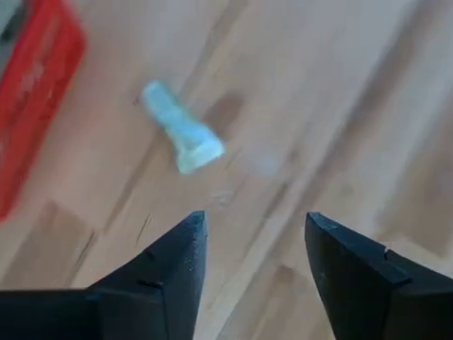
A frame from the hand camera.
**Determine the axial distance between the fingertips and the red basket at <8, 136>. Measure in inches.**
2.3 in

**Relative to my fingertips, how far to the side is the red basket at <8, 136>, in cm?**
left: 12.6 cm

